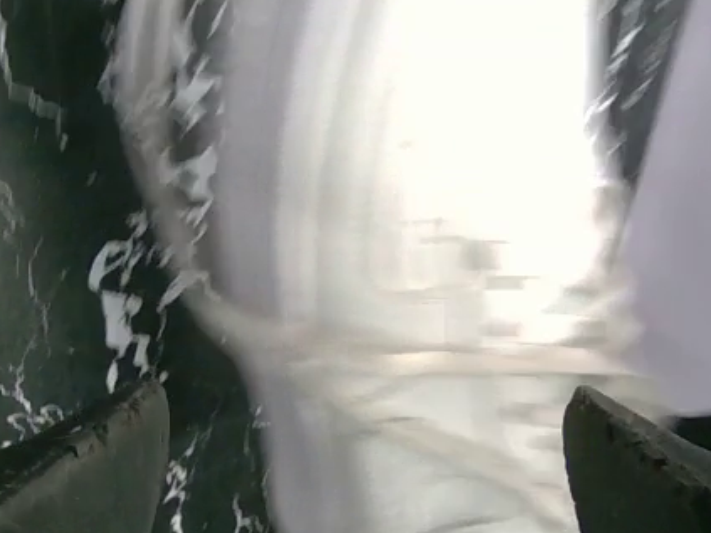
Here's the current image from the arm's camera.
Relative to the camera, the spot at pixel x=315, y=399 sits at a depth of 201 mm.
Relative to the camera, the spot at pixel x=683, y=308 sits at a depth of 702 mm.
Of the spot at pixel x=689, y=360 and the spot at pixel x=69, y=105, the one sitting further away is the spot at pixel x=689, y=360.
